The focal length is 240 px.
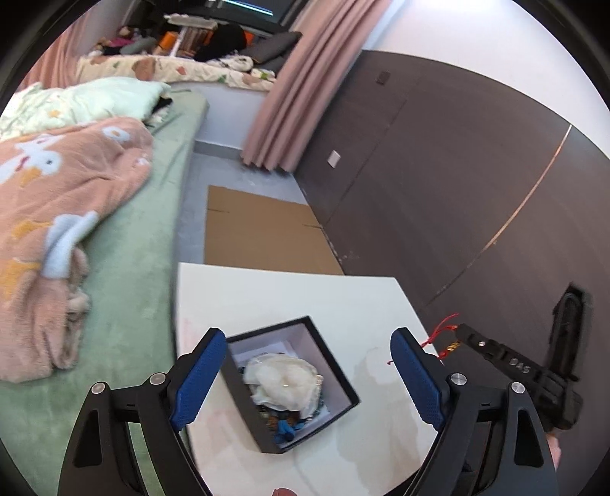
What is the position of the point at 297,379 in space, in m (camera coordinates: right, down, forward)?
(-0.009, 0.106, 0.201)

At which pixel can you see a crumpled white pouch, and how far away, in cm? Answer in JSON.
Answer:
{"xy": [282, 384], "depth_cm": 19.5}

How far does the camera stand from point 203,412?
184 mm

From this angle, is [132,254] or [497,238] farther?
[497,238]

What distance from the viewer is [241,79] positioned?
1.13 meters

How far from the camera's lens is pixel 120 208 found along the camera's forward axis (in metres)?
0.30

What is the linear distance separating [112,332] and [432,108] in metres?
1.21

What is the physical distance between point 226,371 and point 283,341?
0.09 m

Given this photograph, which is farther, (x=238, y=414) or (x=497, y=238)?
(x=497, y=238)

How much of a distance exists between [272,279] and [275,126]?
1.35 m

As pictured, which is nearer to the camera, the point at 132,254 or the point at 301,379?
the point at 301,379

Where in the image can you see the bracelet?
[444, 343]

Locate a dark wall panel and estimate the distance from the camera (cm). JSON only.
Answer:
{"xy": [457, 183], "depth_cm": 68.9}

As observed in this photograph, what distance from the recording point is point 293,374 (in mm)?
202

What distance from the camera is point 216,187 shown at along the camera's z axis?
124.5 centimetres

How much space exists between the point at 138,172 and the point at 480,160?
3.258 feet

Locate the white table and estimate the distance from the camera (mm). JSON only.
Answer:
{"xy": [289, 293], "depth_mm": 352}

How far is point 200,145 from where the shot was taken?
1396mm

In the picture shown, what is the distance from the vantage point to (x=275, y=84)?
1.15 m

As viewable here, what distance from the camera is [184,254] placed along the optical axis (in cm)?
84.5

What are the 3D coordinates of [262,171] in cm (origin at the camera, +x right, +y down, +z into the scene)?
(-33.1, -70.4, 163.9)
